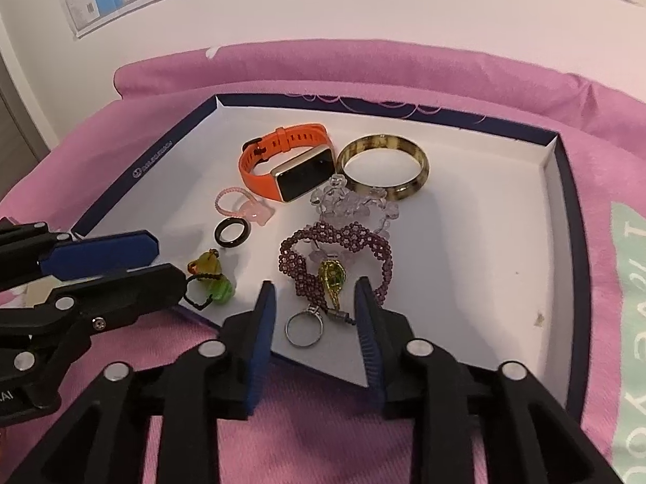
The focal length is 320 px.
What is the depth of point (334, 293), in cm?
14.9
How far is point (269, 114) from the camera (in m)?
0.266
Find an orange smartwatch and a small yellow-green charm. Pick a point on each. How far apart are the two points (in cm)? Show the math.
Orange smartwatch: pixel (310, 169), depth: about 19.5 cm
Small yellow-green charm: pixel (220, 288), depth: about 15.5 cm
Difference in the image plane: about 8.0 cm
Depth difference = 19.5 - 15.5 = 4.0 cm
Total distance = sqrt(difference in the image plane^2 + depth difference^2) = sqrt(8.0^2 + 4.0^2) = 8.9 cm
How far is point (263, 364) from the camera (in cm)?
8.2
